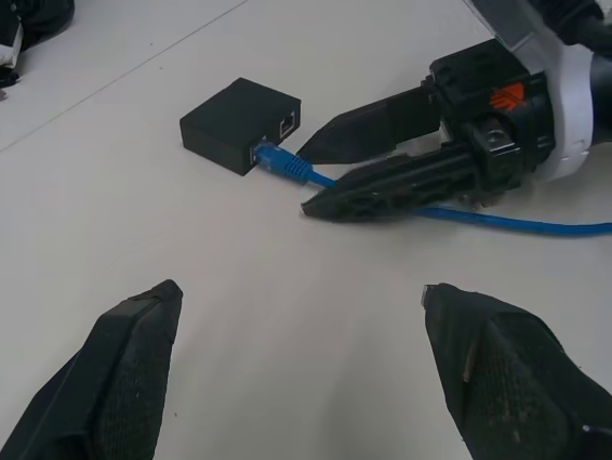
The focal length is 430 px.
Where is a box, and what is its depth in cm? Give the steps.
Pixel: (235, 119)
Opposite edges: (201, 156), (276, 91)
Span in pixels = √((276 − 201)² + (156 − 91)²) = 99 px
True span ≈ 5.9 cm
Depth = focal length × true span ÷ span in pixels = 430 × 5.9 ÷ 99 = 25.6 cm
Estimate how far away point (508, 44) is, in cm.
16.8
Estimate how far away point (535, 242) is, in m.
0.196
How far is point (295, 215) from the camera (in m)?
0.212
